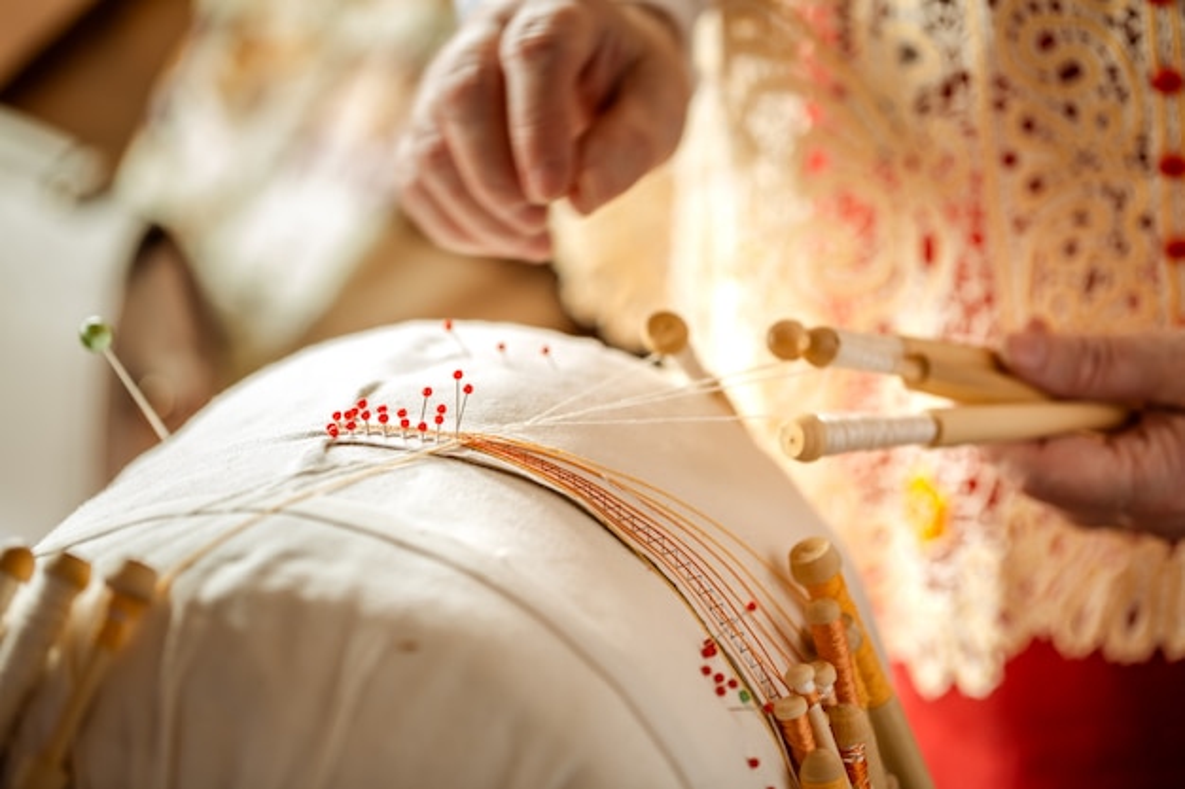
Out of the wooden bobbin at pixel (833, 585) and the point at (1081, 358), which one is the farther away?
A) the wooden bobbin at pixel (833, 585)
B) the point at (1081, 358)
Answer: B)
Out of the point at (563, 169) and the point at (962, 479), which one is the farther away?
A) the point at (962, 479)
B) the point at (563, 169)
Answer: A)
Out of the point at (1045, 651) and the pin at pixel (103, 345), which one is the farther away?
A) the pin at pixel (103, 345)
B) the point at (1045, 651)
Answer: B)
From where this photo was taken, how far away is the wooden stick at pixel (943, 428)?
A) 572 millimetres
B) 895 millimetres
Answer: A)
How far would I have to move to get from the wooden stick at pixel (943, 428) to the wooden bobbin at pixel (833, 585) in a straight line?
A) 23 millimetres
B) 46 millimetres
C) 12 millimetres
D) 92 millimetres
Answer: D)
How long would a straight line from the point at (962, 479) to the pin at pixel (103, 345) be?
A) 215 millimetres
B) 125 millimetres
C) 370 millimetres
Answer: C)
